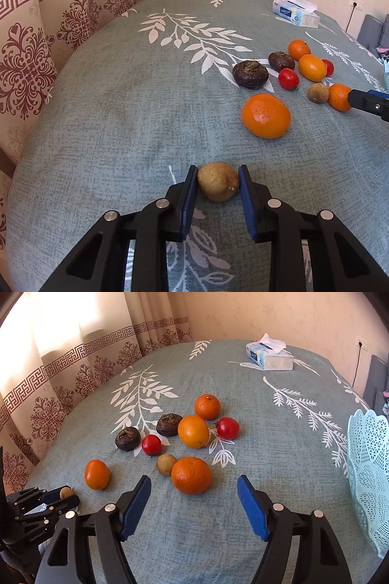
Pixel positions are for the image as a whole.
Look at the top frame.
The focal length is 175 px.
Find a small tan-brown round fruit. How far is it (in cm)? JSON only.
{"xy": [218, 182], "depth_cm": 10.5}
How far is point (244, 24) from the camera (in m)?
0.335
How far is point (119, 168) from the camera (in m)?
0.118
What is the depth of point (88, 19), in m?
0.243
